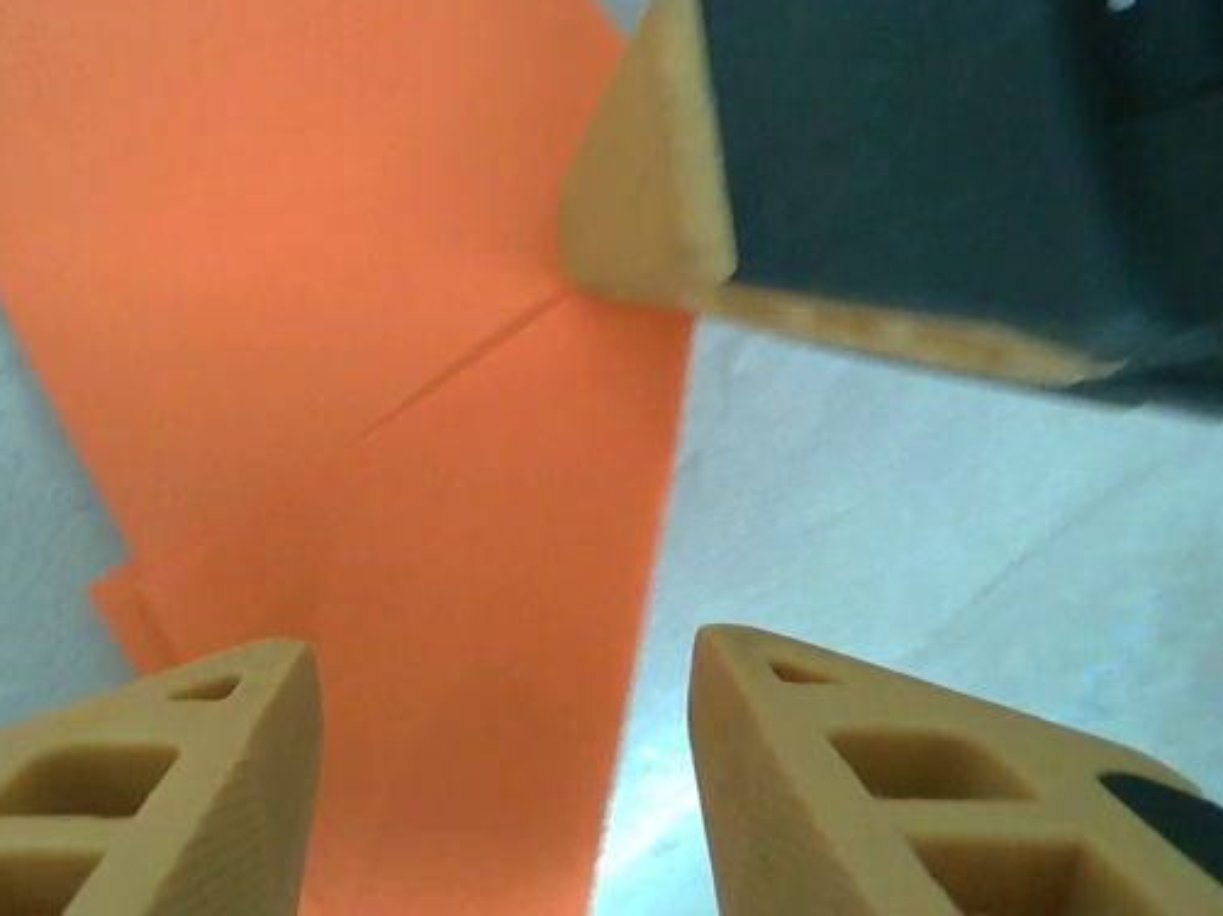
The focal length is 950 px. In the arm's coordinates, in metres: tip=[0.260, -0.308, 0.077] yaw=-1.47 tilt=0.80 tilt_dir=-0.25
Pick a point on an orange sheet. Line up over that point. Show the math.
Orange sheet: at (330, 235)
Going straight down, the gripper lands at: (381, 647)
Offset right in the picture ≈ -0.011 m
Offset up in the picture ≈ 0.063 m
Picture right, in the arm's axes = (cos(yaw), sin(yaw)) = (cos(-1.47), sin(-1.47)) = (0.101, -0.995)
Picture up, in the arm's axes = (-sin(yaw), cos(yaw)) = (0.995, 0.101)
Move = offset right × picture right + offset up × picture up = -0.011 × (0.101, -0.995) + 0.063 × (0.995, 0.101) = (0.062, 0.017) m
Target = tip + move = (0.260, -0.308) + (0.062, 0.017) = (0.322, -0.291) m
Length of the move = √(0.062² + 0.017²) = 0.064 m
Lined up already (within 0.02 m)? 0.064 ≥ 0.02, so no
